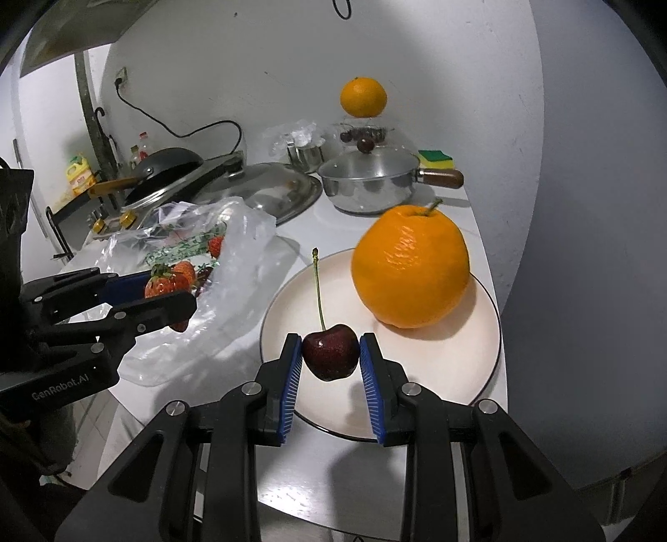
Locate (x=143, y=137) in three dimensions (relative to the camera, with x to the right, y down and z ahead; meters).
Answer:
(-0.720, -0.524, 0.695)

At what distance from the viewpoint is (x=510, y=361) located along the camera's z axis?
1.461 ft

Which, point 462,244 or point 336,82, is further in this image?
point 336,82

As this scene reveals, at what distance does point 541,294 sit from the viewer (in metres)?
0.343

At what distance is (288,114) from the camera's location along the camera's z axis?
61.2cm

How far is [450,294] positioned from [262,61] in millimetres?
749

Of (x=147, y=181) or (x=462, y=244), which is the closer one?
(x=462, y=244)

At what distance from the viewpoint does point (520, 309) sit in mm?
435

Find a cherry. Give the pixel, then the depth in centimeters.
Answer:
(331, 351), 11.3 centimeters

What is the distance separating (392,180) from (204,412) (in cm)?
33.7

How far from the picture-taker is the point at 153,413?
0.569ft

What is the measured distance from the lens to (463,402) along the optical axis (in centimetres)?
12.6

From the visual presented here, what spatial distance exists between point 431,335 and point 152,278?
0.681ft

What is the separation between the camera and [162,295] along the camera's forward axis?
123 millimetres

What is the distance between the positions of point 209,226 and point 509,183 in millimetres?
699

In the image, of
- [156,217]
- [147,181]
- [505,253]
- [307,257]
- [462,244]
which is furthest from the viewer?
[505,253]

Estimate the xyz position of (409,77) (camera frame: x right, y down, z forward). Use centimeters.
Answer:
(19.1, -46.4, 45.9)

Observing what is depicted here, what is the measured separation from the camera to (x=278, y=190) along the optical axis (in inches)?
17.02
